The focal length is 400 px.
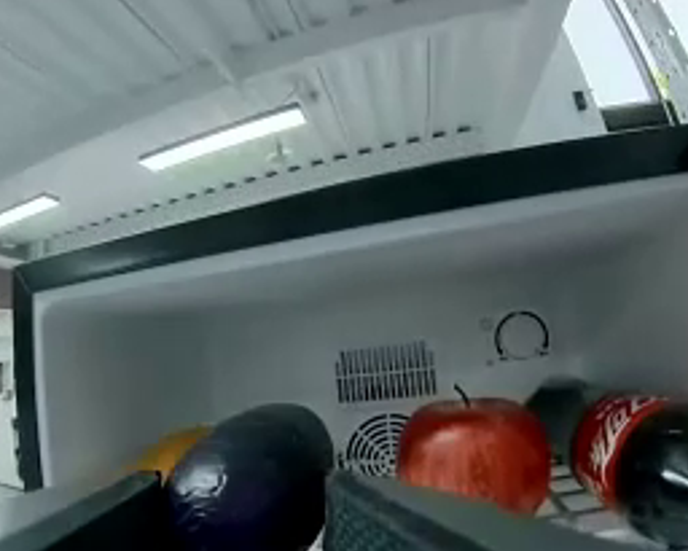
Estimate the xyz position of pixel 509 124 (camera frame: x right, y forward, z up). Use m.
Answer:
(1.380, 3.238, 1.202)

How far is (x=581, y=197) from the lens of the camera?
0.529 ft

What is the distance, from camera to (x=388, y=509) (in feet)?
0.271

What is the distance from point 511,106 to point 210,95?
7.178 ft

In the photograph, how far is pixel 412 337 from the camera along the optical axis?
0.363 m

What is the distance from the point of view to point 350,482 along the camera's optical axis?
0.314ft

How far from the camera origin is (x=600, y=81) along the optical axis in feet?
11.647

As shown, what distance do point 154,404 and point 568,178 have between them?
30.0 cm

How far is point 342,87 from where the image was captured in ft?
9.022

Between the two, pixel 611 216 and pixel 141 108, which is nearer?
pixel 611 216

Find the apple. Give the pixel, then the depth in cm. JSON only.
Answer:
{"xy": [477, 458], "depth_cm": 17.7}

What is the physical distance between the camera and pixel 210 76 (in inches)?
86.76

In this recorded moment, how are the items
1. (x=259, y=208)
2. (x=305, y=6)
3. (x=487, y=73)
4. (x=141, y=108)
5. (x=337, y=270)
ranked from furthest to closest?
(x=487, y=73) → (x=141, y=108) → (x=305, y=6) → (x=337, y=270) → (x=259, y=208)

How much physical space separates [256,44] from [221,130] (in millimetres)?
564

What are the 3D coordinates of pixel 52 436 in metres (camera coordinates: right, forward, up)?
(-0.167, 0.190, -0.099)

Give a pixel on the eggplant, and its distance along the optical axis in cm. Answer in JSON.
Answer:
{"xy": [248, 493], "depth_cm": 8.9}

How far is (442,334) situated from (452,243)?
0.605ft

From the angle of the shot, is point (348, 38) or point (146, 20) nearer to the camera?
point (146, 20)

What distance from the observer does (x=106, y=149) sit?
256.3 cm
